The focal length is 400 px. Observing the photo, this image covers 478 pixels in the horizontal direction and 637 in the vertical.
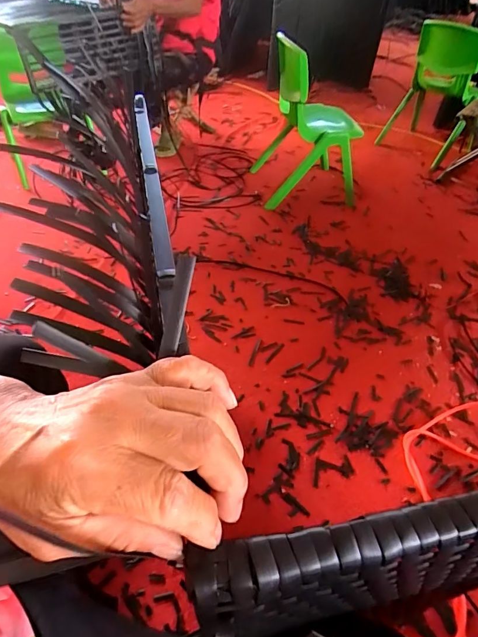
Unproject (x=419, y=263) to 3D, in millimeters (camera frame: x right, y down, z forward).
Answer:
(627, -191, 1397)

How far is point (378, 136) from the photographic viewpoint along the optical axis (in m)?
2.211

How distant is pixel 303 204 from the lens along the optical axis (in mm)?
1696

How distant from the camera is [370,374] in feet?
3.421

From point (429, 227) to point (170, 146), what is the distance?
3.909 ft

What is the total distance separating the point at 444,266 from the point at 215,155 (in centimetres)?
115.2

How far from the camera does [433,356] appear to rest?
110.7 cm

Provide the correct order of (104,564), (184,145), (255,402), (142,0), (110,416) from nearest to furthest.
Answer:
(110,416) < (104,564) < (255,402) < (142,0) < (184,145)

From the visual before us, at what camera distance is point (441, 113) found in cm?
231.1

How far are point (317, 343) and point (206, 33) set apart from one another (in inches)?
56.59

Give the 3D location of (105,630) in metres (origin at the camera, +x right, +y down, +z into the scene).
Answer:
(-0.105, 0.245, 0.307)

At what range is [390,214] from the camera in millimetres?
1556

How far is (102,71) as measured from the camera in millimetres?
1413

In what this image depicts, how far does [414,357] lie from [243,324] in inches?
19.02

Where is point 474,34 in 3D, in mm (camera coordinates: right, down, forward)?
(990, -1197, 1700)

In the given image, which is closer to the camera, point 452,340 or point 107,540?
point 107,540

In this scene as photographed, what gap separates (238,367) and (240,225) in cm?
67.5

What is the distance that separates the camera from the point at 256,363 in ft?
3.473

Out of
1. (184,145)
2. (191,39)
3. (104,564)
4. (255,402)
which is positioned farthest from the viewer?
(184,145)

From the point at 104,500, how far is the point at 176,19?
1.831 meters

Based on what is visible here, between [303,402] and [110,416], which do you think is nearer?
[110,416]

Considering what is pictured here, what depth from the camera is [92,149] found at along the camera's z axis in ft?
5.487

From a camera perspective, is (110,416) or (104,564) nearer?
(110,416)
